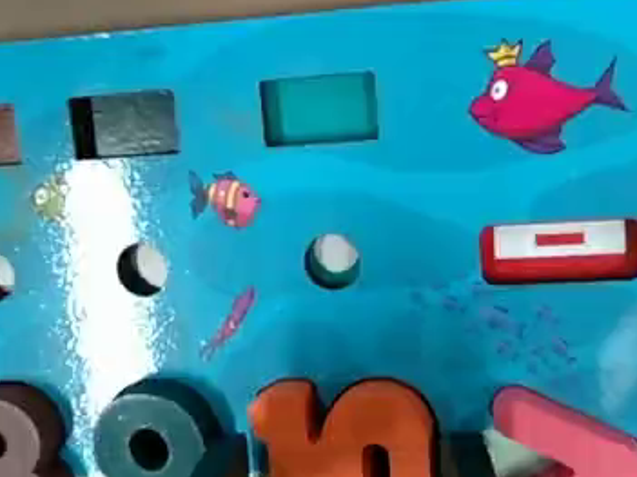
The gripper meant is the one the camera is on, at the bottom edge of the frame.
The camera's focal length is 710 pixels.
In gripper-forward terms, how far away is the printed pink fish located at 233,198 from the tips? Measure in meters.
0.007 m
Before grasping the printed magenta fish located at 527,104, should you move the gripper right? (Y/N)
Y
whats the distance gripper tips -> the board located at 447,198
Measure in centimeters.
6.2 cm
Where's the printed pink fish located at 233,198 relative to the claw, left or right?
Left
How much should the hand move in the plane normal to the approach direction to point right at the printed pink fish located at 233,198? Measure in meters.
Left by 0.027 m; up by 0.058 m
